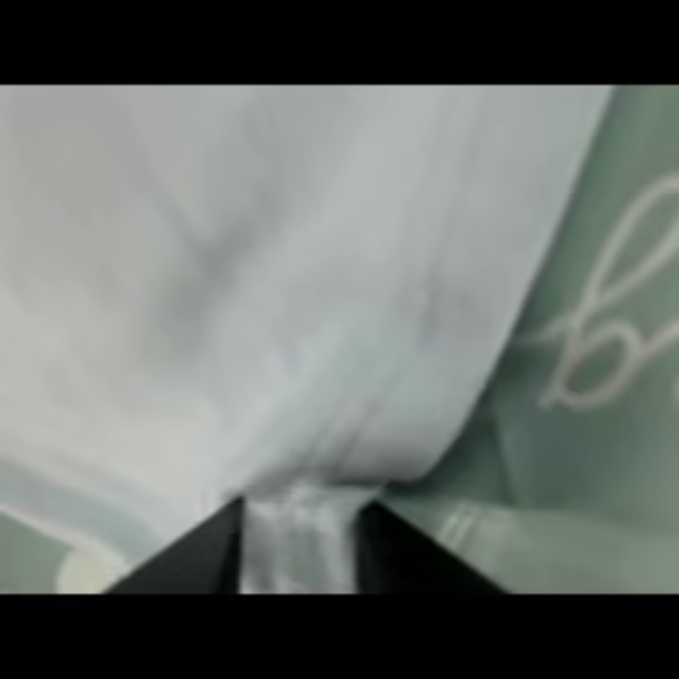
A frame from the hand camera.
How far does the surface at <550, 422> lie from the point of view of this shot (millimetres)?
Around 133mm
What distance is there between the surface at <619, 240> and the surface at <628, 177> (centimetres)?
Around 1.0cm
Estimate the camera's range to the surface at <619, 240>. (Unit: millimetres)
Around 110mm
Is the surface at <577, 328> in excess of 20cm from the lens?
No
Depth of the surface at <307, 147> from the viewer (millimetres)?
Around 135mm
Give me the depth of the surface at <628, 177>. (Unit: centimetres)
Around 10.5cm
